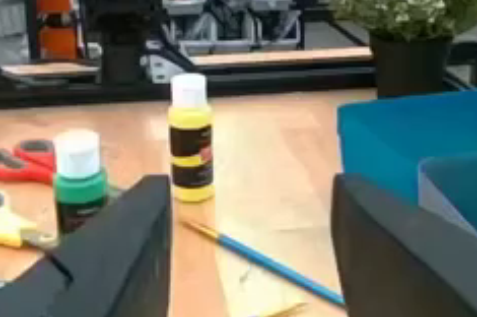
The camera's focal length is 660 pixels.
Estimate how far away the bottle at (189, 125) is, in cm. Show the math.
Real size ≈ 9.9 cm
Opposite edges: (189, 74), (189, 200)
Size in the image = 200 − 74 = 126 px
Distance from the camera = focal length × real size ÷ size in the image = 660 × 9.9 ÷ 126 = 51.9 cm
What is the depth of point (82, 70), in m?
0.830
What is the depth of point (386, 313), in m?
0.084
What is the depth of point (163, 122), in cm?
69.6
